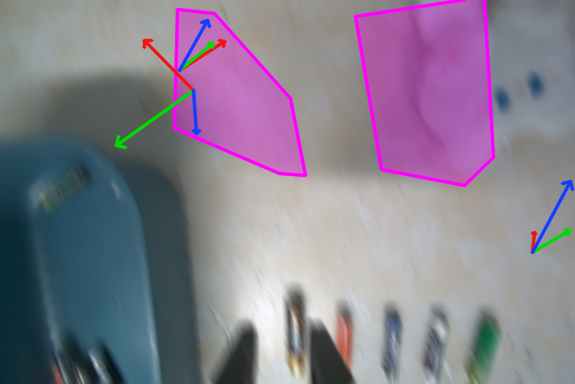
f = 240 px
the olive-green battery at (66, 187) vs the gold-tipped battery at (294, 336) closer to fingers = the gold-tipped battery
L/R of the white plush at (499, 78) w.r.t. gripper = right
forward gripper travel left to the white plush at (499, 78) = 7.4 cm
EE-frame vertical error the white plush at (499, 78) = 8.7 cm up
